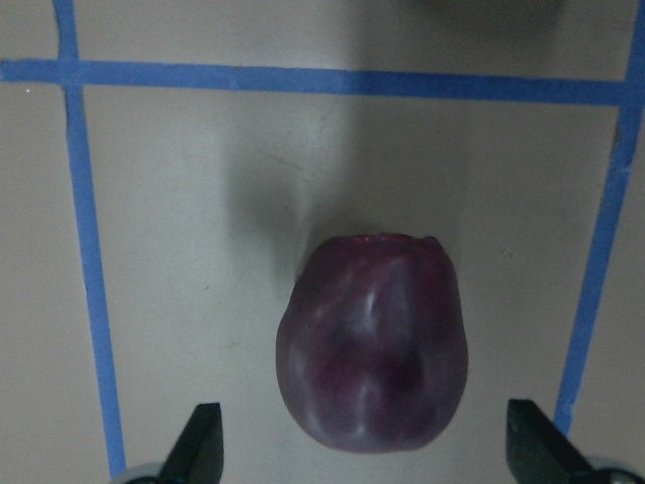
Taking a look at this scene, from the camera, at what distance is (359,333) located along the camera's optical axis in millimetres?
168

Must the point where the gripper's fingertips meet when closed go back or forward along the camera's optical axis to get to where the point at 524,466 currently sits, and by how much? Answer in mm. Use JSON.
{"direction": "back", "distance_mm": 28}

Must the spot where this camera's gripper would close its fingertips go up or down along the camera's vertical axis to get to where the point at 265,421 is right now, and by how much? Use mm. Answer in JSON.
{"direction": "down", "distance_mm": 38}

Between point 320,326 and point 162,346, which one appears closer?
point 320,326

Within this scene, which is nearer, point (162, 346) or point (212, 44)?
point (212, 44)

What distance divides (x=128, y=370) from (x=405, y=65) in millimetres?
202

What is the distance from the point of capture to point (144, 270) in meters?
0.228

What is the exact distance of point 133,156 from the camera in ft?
0.689

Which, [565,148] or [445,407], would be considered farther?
[565,148]

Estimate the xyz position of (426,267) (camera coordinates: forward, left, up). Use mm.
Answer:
(179, -39, -9)

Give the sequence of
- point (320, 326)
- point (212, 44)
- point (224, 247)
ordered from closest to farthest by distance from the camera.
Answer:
point (320, 326)
point (212, 44)
point (224, 247)

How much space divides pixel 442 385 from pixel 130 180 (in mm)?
161

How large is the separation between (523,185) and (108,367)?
0.737ft

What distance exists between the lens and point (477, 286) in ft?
0.734

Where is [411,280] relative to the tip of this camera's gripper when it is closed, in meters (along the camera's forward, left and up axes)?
(0.014, -0.020, 0.044)

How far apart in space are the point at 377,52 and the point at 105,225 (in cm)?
14.6

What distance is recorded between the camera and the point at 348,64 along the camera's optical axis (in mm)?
195

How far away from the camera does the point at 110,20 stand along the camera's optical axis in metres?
0.192

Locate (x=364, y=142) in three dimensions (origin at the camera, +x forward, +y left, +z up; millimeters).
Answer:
(205, -17, 44)

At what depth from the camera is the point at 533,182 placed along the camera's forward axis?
207 mm

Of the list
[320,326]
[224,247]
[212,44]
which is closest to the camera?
[320,326]

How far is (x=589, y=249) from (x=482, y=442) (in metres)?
0.117

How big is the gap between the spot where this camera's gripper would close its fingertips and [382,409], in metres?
0.011

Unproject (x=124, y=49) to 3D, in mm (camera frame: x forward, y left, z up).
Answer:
(196, 84, 81)

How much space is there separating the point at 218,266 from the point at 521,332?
0.152 m

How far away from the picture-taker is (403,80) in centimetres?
19.6

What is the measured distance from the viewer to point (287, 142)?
0.675ft
